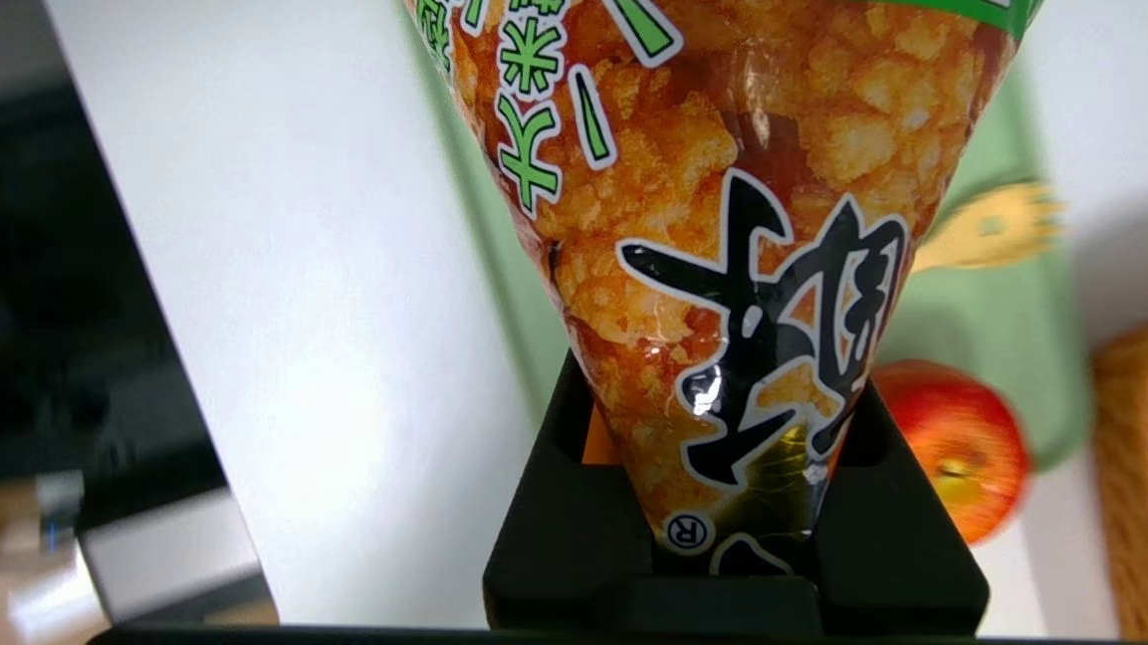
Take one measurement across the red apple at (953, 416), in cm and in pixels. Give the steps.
Actual span ≈ 7.4 cm
Endpoints: (920, 360), (1011, 516)
Span in pixels = sqrt((1011 - 920)^2 + (516 - 360)^2) = 181 px
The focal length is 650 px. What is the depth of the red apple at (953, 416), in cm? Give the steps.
Distance from the camera = focal length * actual span / span in pixels = 650 * 7.4 / 181 = 26.6 cm
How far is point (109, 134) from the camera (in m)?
0.279
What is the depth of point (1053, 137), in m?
0.348
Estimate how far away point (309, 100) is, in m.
0.292
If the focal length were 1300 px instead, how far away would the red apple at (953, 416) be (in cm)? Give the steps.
Distance from the camera = focal length * actual span / span in pixels = 1300 * 7.4 / 181 = 53.1 cm
